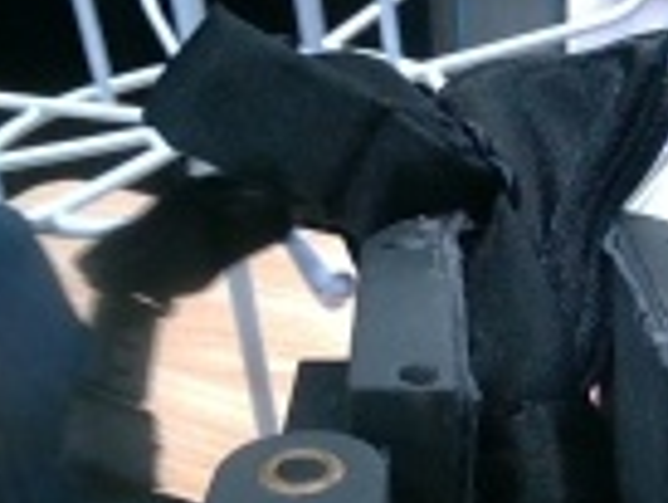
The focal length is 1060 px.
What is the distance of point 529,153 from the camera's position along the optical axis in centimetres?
10.8

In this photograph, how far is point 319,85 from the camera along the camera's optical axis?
0.11 metres

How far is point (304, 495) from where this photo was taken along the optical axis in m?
0.07

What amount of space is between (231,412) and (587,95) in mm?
380

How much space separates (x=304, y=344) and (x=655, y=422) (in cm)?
43.7

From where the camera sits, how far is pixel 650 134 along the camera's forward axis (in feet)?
0.35

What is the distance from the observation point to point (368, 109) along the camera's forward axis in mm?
108

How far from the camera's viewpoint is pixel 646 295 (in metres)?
0.09

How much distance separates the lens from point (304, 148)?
0.11m

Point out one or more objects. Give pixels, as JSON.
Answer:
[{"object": "black bow tie", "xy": [514, 192]}]

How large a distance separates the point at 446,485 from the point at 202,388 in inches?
16.67

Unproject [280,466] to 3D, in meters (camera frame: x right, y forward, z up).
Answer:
(-0.003, 0.072, -0.014)

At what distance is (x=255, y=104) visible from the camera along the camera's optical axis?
11.5 cm

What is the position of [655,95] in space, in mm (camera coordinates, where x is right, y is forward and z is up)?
(33, 106, 16)

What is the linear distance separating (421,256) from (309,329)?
430 mm
